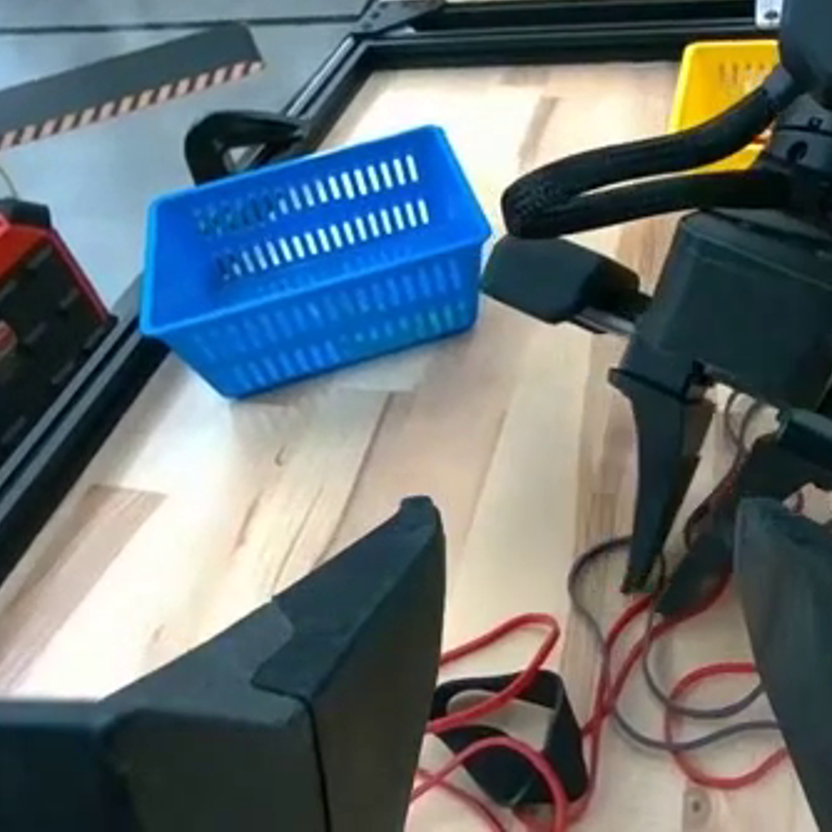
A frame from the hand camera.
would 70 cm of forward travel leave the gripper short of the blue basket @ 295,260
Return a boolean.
false
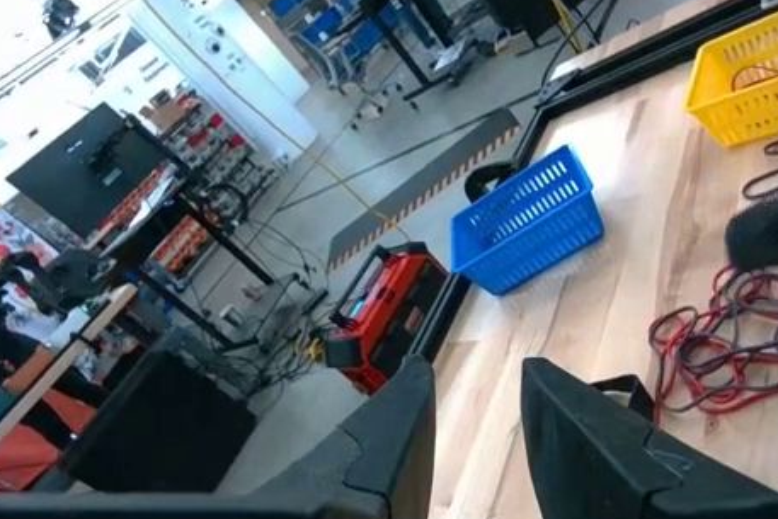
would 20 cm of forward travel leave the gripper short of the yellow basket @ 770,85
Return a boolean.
true
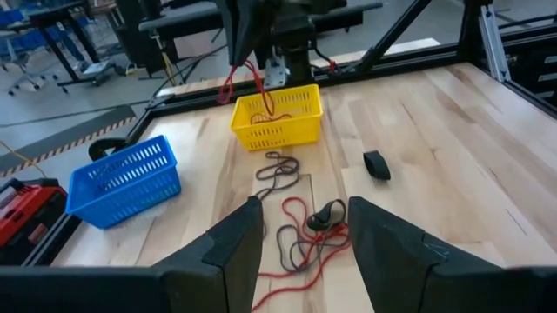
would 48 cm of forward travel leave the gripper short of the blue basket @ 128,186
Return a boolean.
false
